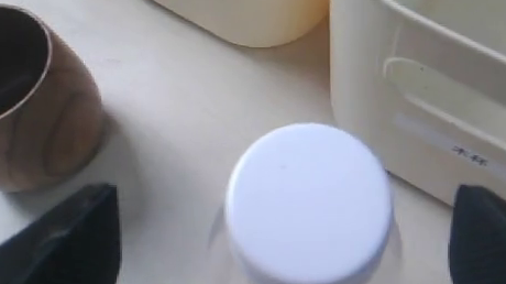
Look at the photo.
lateral correction for the wooden cup: left
the wooden cup camera distance: 229 mm
